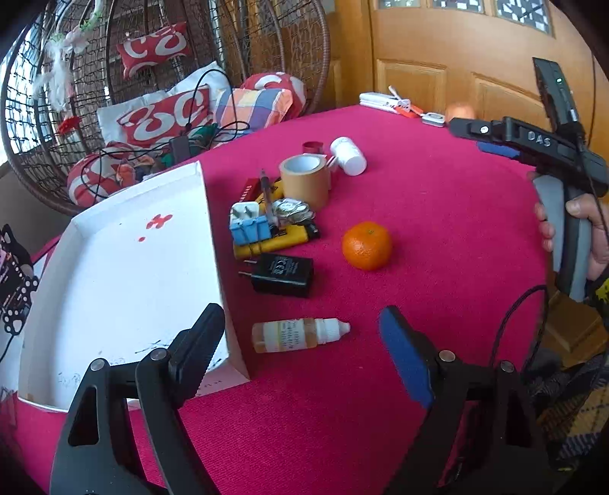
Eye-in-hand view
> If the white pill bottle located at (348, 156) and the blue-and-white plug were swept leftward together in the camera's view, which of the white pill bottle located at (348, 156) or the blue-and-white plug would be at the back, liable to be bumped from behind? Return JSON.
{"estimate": "the white pill bottle"}
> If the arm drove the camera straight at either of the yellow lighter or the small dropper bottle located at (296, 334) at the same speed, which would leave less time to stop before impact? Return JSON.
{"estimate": "the small dropper bottle"}
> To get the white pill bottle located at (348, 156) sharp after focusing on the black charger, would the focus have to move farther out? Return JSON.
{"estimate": "yes"}
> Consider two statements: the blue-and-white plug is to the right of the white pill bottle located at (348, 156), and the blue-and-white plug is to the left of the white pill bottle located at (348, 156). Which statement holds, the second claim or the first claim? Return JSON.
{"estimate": "the second claim"}
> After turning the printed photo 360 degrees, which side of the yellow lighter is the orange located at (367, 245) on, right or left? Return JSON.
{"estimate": "right"}
